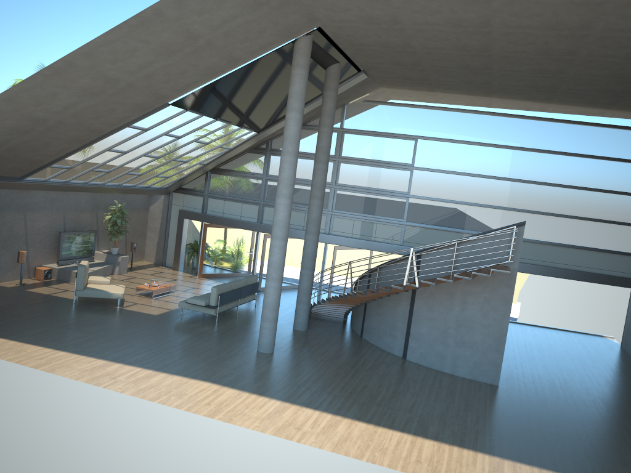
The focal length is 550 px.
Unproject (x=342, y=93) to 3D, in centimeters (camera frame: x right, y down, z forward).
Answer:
(81, -431, 1652)

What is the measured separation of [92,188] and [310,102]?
7121 millimetres

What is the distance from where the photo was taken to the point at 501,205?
1689cm

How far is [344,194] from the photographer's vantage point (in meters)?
17.9

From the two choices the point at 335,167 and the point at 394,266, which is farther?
the point at 335,167

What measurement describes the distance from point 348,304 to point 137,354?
569 cm

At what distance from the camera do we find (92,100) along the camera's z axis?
11059 millimetres

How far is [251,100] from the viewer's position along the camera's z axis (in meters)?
14.2

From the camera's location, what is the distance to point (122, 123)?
12789 mm

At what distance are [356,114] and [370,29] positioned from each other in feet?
21.3

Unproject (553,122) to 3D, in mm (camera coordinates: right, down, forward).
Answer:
(7188, -3459, 16535)

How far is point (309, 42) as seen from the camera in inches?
455

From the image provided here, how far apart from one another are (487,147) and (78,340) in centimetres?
1258

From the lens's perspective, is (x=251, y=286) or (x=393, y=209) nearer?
(x=251, y=286)

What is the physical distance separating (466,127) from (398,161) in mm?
2277

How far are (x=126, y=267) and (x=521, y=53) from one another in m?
13.8

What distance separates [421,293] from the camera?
41.7ft

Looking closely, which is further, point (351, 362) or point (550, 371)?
point (550, 371)

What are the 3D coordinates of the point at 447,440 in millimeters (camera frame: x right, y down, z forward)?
(2146, 3316, 8871)

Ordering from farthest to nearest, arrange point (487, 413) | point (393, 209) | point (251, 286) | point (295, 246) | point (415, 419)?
1. point (295, 246)
2. point (393, 209)
3. point (251, 286)
4. point (487, 413)
5. point (415, 419)

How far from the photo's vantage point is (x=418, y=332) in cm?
1275

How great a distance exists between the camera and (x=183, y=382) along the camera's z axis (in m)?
9.88

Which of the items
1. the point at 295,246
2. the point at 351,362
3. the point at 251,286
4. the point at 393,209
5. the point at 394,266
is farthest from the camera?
the point at 295,246
